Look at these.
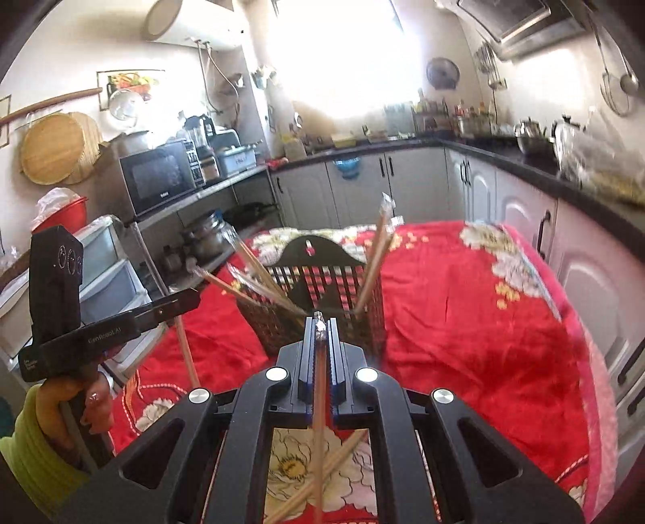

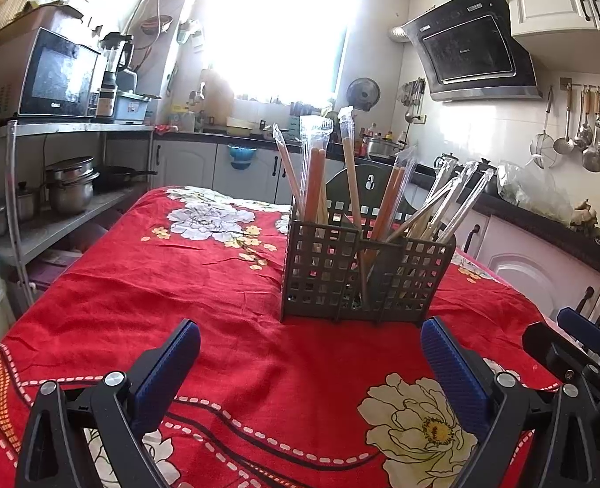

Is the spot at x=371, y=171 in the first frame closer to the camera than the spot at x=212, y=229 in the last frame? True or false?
false
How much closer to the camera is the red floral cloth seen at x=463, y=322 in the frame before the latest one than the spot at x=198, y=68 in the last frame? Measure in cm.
146 cm
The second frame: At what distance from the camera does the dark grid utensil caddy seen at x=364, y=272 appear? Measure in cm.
around 27 cm
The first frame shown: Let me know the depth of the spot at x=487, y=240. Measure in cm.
around 46 cm
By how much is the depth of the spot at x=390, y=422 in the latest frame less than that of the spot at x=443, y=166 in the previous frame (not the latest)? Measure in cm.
124 cm
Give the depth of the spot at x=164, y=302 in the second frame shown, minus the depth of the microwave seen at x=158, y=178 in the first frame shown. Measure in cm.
-62 cm
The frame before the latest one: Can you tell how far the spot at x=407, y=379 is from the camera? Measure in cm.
around 26 cm
